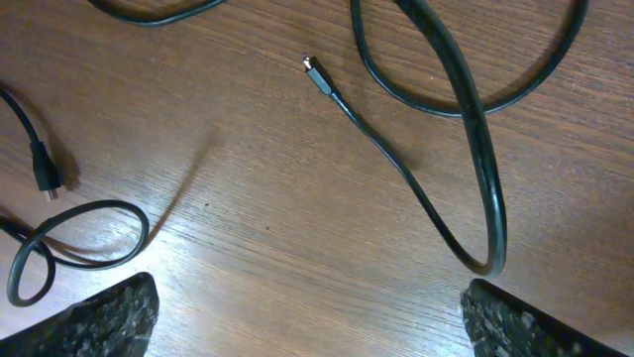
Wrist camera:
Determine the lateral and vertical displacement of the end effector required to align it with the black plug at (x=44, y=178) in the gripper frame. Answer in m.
Move the gripper 0.242 m to the left and 0.052 m down.
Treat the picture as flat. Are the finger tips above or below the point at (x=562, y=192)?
The finger tips appear below the point at (x=562, y=192) in the picture.
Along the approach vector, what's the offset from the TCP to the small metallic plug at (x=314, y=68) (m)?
Roughly 0.155 m.
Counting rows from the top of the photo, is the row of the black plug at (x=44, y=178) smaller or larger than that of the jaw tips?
The row number is smaller for the black plug at (x=44, y=178).
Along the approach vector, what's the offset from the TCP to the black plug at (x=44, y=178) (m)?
Roughly 0.181 m.
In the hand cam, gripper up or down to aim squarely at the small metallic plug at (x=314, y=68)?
In the picture, up.
